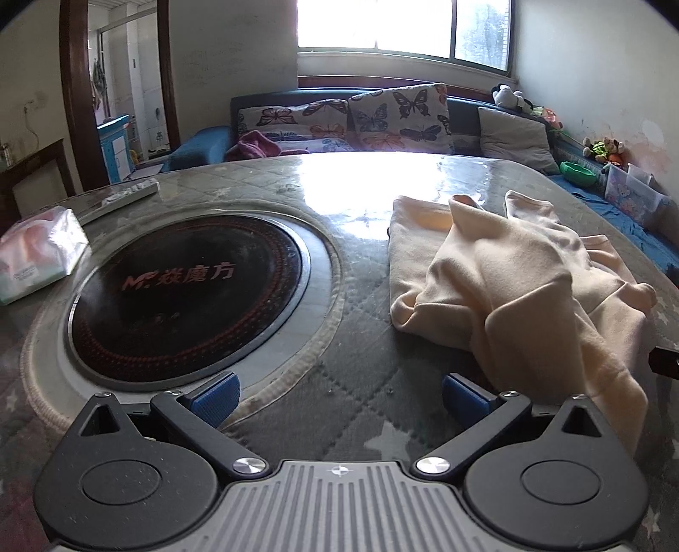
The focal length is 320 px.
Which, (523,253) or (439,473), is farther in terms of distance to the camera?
(523,253)

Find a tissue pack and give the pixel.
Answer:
[38, 259]

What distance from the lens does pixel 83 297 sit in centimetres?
22.9

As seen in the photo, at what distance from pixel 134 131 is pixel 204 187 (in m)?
3.915

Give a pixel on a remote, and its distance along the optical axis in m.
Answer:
[131, 193], 0.377 m

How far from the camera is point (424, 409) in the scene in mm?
154

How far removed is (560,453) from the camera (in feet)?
0.178

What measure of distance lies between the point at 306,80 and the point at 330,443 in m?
2.245

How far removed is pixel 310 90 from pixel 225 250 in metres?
1.725

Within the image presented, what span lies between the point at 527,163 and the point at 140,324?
7.122ft

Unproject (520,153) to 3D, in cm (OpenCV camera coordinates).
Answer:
(118.3, -95.8, 166.5)

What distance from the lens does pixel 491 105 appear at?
173.4 cm

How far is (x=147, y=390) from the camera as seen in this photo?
0.539 ft

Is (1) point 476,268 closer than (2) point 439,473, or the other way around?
(2) point 439,473

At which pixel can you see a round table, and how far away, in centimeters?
(374, 408), 15.6 centimeters

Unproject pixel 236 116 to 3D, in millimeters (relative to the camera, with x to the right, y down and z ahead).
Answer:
(-600, -1039, 1503)

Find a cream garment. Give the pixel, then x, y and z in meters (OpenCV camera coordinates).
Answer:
[518,289], at (0.084, -0.005, 0.132)

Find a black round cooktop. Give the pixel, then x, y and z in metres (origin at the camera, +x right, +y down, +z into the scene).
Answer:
[186,293], at (-0.126, -0.005, 0.235)

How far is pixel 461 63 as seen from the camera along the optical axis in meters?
2.094

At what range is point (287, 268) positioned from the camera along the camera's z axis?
0.844ft

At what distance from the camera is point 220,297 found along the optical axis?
232mm

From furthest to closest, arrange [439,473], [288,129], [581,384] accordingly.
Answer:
[288,129] → [581,384] → [439,473]
